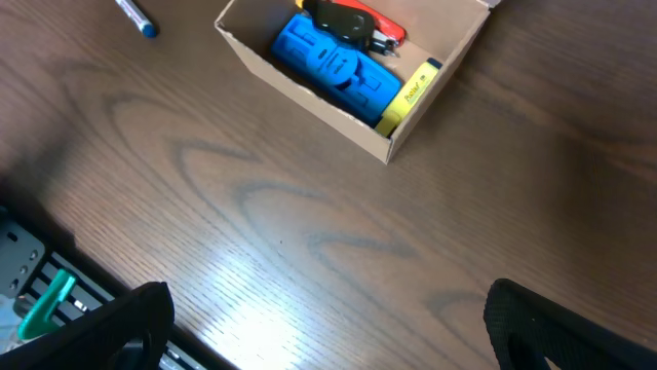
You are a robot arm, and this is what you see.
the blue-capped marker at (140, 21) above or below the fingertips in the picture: above
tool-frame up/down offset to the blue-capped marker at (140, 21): 3 in up
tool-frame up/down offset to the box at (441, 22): 3 in up
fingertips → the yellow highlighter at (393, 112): 11 in
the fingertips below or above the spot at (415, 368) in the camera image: above
